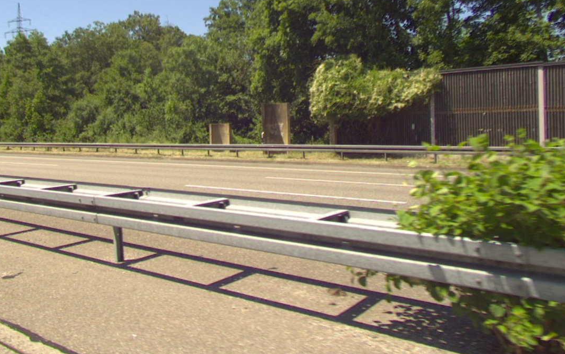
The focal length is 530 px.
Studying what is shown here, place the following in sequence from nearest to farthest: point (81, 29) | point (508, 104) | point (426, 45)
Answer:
point (508, 104), point (426, 45), point (81, 29)

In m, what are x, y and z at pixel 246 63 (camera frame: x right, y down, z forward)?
(-2.53, -7.65, 36.27)

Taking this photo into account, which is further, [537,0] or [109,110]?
[109,110]

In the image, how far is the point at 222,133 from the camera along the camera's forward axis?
102 feet

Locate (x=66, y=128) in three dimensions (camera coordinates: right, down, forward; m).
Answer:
(-17.66, -3.70, 40.79)

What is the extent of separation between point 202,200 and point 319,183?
4954 millimetres

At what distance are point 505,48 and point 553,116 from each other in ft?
14.7

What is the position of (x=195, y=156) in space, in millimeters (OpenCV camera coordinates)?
(-4885, -1092, 28974)

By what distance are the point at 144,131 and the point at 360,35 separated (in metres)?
16.3

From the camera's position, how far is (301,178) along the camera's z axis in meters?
17.1

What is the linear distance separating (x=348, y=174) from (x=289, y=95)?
45.6ft

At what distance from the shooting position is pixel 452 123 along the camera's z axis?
2344cm

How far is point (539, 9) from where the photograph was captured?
24847mm

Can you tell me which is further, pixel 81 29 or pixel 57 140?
pixel 81 29

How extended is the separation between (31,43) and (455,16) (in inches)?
1790

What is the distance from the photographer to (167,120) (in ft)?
113

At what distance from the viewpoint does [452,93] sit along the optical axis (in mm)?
23371

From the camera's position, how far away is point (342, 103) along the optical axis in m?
24.4

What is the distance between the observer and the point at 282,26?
29.5 metres

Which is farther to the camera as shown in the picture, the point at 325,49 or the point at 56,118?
the point at 56,118

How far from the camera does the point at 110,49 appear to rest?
2689 inches

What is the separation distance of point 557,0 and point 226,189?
1890 cm

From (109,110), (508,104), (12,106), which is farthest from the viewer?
(12,106)
